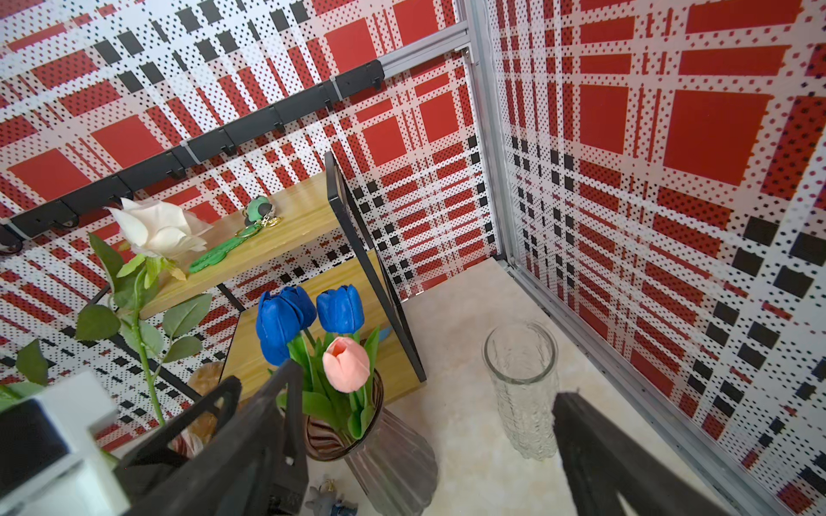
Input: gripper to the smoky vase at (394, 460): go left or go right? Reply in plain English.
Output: The smoky vase at (394, 460) is positioned to the gripper's left.
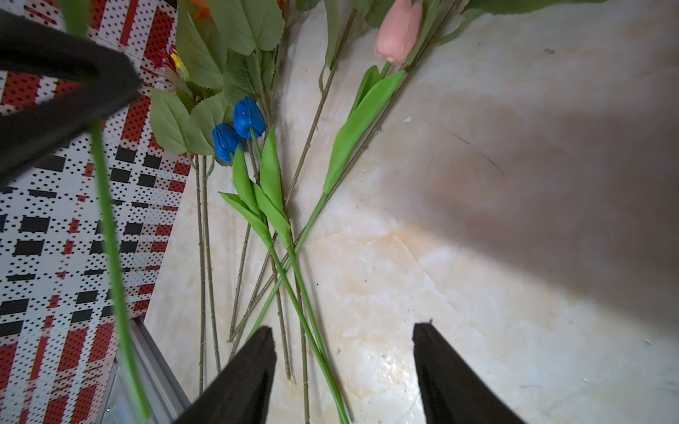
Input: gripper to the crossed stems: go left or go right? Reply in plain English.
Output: The crossed stems is positioned to the gripper's left.
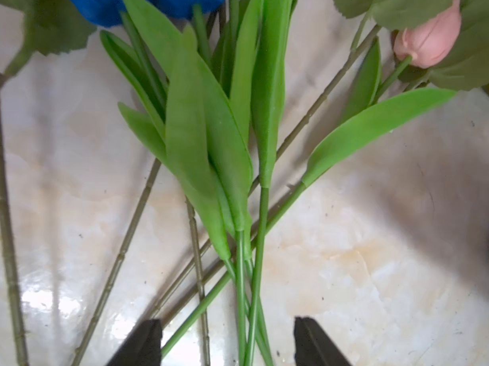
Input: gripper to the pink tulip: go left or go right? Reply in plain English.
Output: The pink tulip is positioned to the gripper's right.
